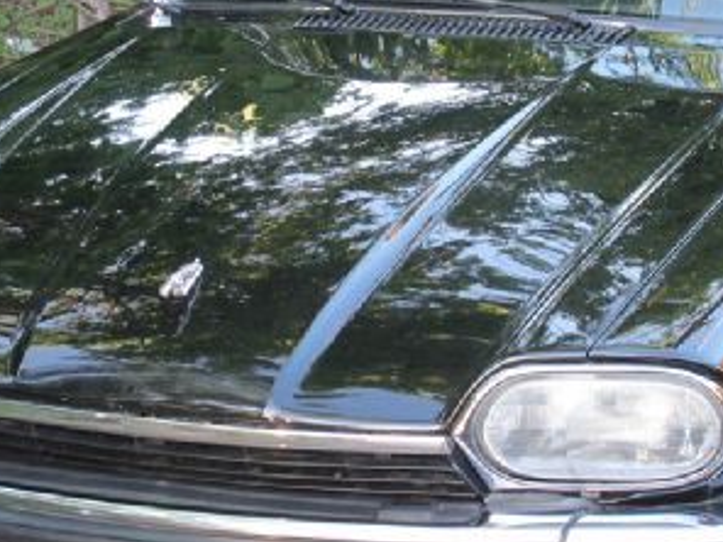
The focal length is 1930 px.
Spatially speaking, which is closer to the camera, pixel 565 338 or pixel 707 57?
pixel 565 338

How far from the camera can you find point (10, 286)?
2941mm

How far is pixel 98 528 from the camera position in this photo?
2.67m

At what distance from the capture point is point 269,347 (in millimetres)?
2721

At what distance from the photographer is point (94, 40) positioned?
158 inches

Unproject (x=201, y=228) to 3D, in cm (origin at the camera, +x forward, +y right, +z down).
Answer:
(303, -25, -7)

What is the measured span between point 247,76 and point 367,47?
26 centimetres

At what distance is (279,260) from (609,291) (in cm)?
50

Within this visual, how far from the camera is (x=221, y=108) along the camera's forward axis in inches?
138

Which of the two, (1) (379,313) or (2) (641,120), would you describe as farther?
(2) (641,120)

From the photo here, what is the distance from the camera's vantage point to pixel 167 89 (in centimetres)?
362

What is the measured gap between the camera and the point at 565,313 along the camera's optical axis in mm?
2720

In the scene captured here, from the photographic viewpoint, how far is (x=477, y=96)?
3465 millimetres

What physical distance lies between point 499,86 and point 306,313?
0.89 m

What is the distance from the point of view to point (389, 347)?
8.88ft

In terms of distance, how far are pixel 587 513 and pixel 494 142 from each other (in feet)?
2.78

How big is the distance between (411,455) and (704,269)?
0.54 metres

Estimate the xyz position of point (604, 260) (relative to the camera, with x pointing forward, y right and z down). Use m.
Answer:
(2.86, 0.36, -0.02)

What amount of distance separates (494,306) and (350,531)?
0.40 meters

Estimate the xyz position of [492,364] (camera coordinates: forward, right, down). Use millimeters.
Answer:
(2637, 178, 128)
